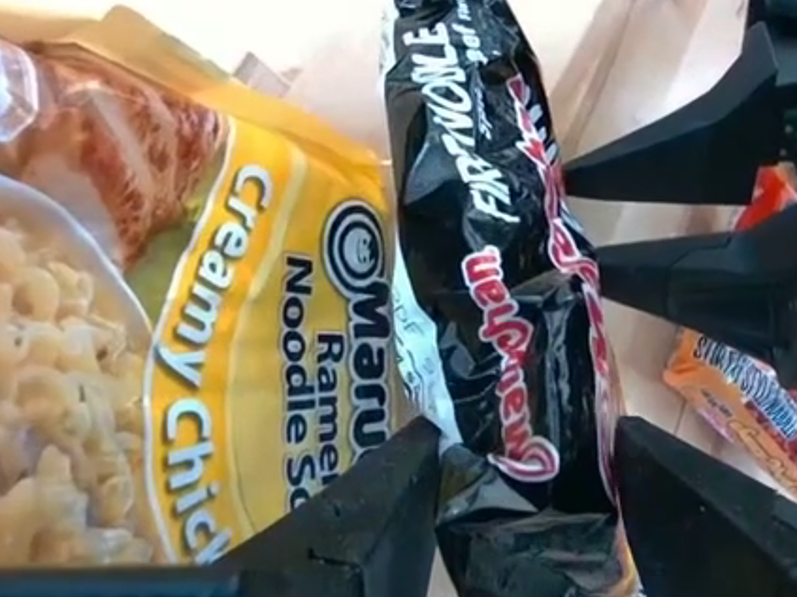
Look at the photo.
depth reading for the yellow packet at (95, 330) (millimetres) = 89
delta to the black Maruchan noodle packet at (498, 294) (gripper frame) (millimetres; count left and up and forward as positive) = (6, 28, -3)
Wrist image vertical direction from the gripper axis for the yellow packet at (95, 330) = up
